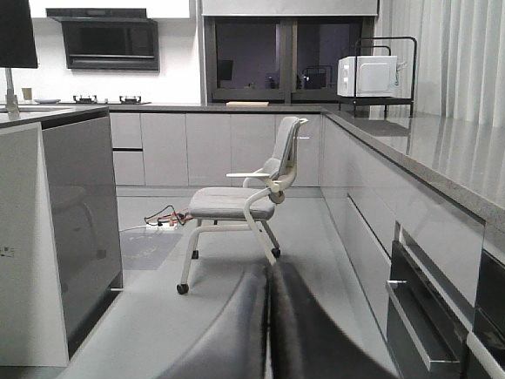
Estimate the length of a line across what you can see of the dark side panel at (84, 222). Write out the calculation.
Actual span ≈ 88.6 cm
Opposite edges: (75, 119), (94, 324)
Apparent span = sqrt((94 - 75)^2 + (324 - 119)^2) = 206 px
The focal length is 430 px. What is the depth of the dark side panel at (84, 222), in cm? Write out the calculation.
Distance = focal length * actual span / apparent span = 430 * 88.6 / 206 = 184.9 cm
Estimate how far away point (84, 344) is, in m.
1.753
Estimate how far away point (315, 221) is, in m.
3.322
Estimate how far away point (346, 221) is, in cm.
248.3
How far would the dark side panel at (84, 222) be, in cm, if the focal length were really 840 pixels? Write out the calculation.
Distance = focal length * actual span / apparent span = 840 * 88.6 / 206 = 361.3 cm
